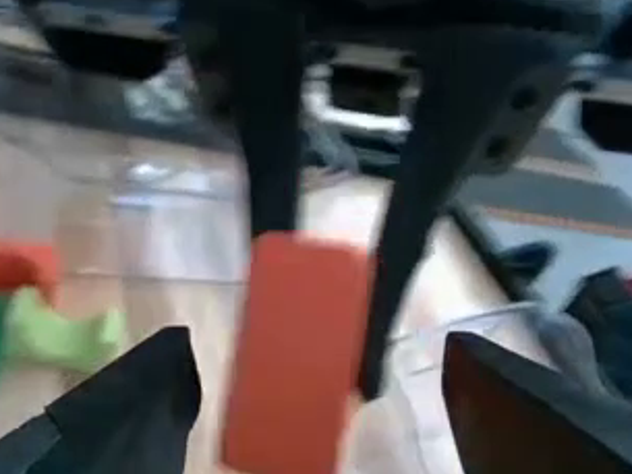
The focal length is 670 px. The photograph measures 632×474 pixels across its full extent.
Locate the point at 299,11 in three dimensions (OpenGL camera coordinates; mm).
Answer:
(-4, 48, -143)

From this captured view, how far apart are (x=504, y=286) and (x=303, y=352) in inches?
22.40

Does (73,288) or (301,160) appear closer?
(301,160)

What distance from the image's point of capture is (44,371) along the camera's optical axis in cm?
36.8

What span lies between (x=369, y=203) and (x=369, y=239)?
6.8 centimetres

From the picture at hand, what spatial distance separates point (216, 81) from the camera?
15.3 cm

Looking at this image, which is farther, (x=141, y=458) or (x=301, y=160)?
(x=301, y=160)

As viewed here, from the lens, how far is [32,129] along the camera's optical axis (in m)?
0.548

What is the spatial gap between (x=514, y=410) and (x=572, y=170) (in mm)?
4044

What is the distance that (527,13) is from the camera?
0.152m

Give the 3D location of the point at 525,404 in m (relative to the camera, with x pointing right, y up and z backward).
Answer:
(0.025, -0.020, -0.083)

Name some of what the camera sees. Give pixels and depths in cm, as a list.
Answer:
- red bar (293, 359): 11.1 cm

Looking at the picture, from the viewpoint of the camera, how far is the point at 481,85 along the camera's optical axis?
141mm

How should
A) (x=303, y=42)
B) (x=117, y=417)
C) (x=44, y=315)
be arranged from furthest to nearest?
(x=44, y=315) → (x=303, y=42) → (x=117, y=417)

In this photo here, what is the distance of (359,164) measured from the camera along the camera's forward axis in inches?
28.63

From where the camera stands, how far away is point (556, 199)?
3.391 meters

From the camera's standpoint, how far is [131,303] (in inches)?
17.33

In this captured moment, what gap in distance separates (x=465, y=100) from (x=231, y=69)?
51 millimetres
